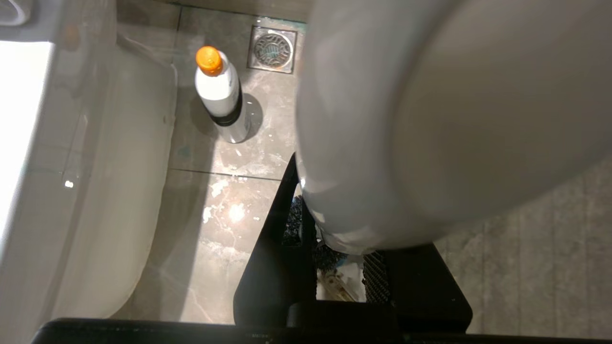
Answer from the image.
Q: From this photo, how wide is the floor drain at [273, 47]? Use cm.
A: Approximately 9.9 cm.
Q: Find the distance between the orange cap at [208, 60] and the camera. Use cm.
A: It's 38.3 cm away.
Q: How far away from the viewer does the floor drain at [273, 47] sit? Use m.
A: Maybe 0.677 m.
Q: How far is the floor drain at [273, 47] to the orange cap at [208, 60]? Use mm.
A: ~327 mm
